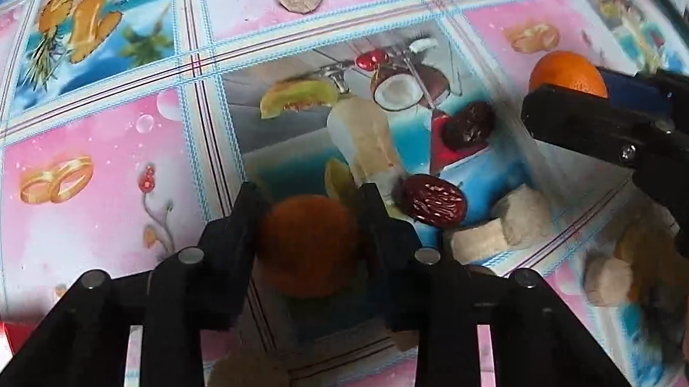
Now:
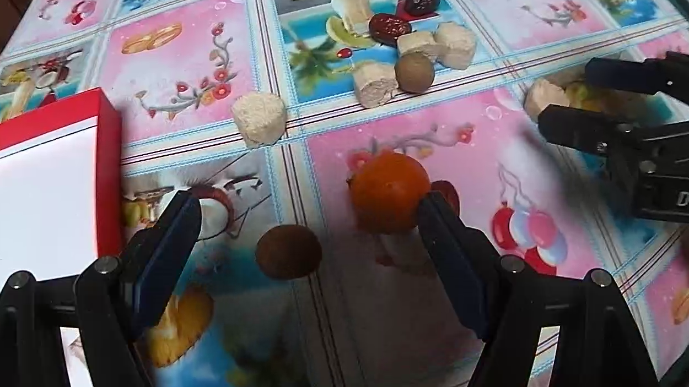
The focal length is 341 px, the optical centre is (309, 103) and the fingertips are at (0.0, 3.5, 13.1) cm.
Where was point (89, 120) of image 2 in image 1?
out of view
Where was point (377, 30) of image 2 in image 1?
[415, 204]
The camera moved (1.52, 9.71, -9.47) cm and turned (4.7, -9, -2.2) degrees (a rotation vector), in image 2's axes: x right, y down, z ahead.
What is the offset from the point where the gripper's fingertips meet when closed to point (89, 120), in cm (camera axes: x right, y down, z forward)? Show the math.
Match in image 1: out of view, so can't triangulate
Depth by eye ≈ 18.8 cm
Right of the camera ≈ -14.3 cm
Down from the camera ≈ 1.1 cm
Offset = (right, down, depth) − fingertips = (-14.3, 1.1, 18.8) − (0.0, 3.5, 13.1) = (-14.3, -2.4, 5.7) cm
Would the fingertips close on that exact spot? no
